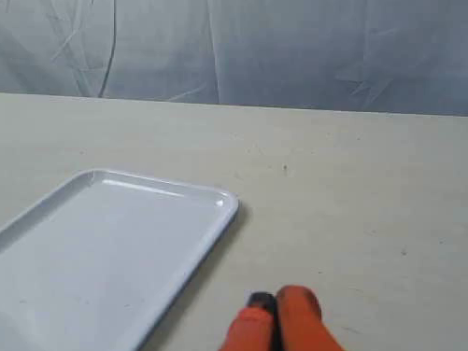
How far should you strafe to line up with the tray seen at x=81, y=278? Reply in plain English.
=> 15.9 cm to the left, more or less.
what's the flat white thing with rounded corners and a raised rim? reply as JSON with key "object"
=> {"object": "tray"}
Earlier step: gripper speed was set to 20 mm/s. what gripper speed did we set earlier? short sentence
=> The gripper speed was set to 20 mm/s.
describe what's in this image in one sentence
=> A wrist camera view shows red-orange gripper fingers over a light tabletop with a white tray on the left and a grey-blue sheet hanging behind.
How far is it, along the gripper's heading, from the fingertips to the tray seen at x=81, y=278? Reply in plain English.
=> 24.2 cm along the approach axis.
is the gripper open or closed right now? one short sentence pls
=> The gripper looks closed, with its fingertips together or nearly so.
